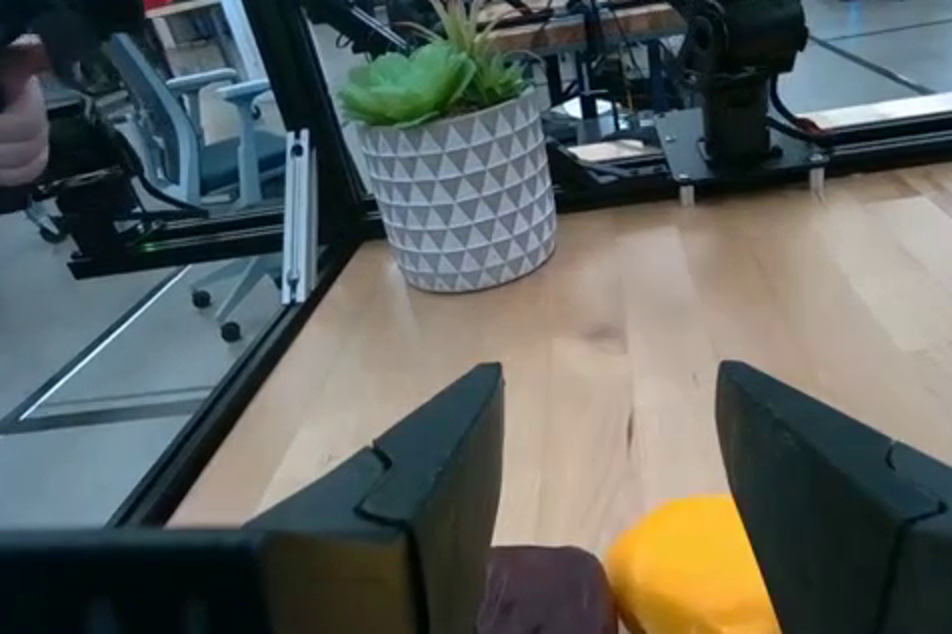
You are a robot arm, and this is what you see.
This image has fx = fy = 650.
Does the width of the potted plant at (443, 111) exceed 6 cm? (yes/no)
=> Yes
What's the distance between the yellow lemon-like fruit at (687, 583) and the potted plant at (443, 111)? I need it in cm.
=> Around 32.8 cm
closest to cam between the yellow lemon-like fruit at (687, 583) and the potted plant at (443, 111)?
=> The yellow lemon-like fruit
